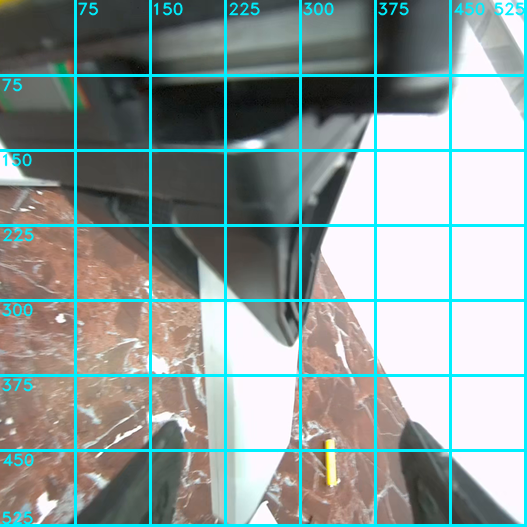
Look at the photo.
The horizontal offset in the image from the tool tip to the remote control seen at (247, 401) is 0.013 meters left.
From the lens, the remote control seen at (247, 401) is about 0.105 meters away.
